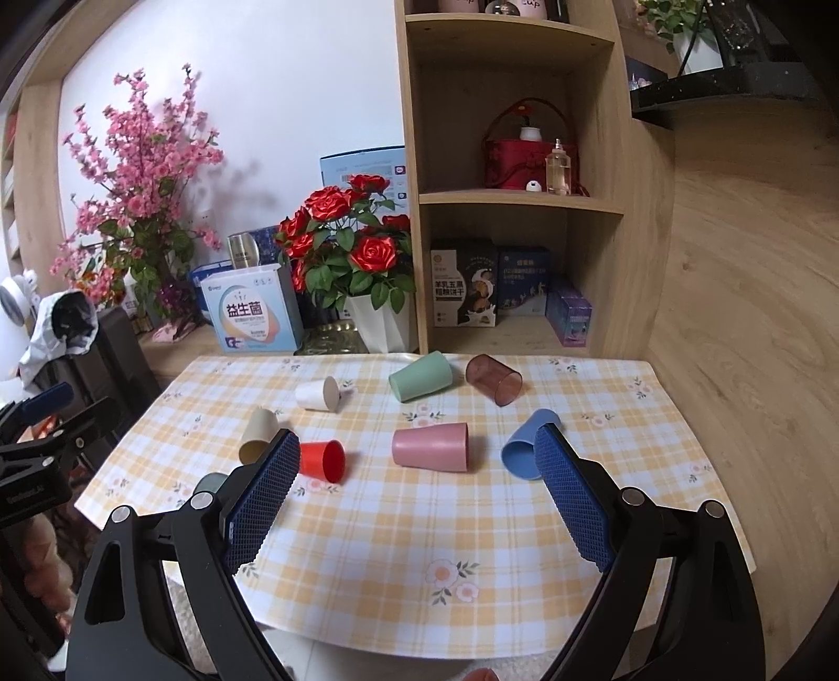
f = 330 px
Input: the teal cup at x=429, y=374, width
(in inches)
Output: 2.5 in
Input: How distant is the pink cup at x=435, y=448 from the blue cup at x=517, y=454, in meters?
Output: 0.128 m
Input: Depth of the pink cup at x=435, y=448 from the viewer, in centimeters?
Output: 42.3 cm
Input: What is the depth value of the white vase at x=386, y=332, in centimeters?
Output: 69.9 cm
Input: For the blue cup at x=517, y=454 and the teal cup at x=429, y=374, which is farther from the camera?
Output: the teal cup
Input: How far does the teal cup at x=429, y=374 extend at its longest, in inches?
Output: 4.4 in
